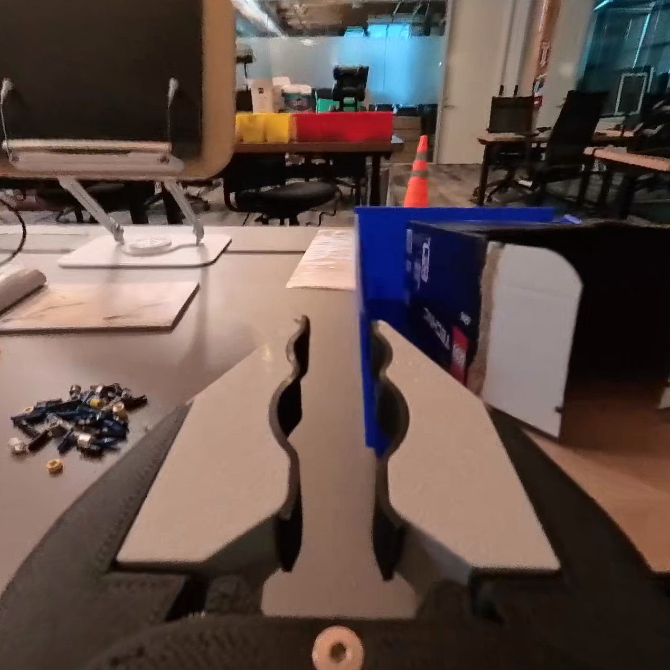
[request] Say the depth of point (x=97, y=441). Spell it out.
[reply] two hundred seventy-nine millimetres
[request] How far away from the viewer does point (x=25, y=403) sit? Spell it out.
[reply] three hundred twenty-five millimetres
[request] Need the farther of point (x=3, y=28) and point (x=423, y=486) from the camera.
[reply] point (x=3, y=28)
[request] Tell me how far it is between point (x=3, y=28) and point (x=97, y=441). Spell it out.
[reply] five hundred seventy-five millimetres
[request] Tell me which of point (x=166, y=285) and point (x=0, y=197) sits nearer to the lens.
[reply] point (x=166, y=285)
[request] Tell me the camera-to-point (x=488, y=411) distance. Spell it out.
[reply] ninety-two millimetres
